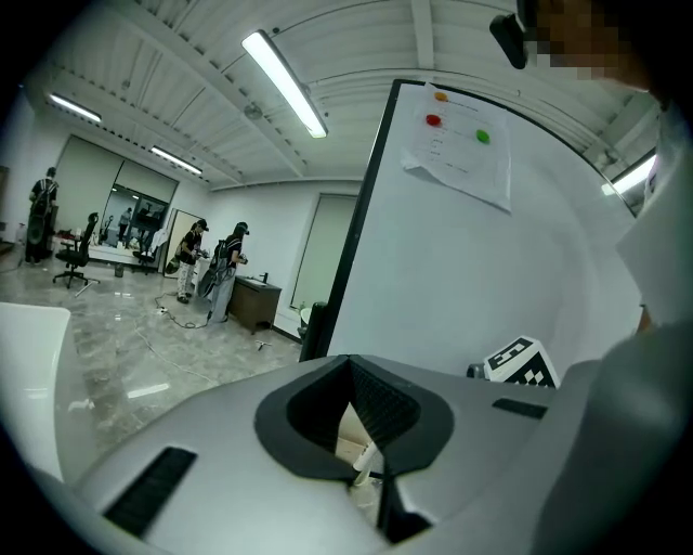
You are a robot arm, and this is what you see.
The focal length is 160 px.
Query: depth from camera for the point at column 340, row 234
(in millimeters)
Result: Approximately 2686 mm.
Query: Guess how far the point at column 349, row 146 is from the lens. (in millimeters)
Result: Approximately 1927 mm.
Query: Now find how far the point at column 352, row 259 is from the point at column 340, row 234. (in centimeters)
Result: Approximately 253 cm.
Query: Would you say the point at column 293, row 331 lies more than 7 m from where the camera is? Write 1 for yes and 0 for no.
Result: 0
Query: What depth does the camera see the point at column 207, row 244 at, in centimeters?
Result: Approximately 362 cm.
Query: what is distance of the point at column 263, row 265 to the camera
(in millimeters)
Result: Approximately 2997 mm.
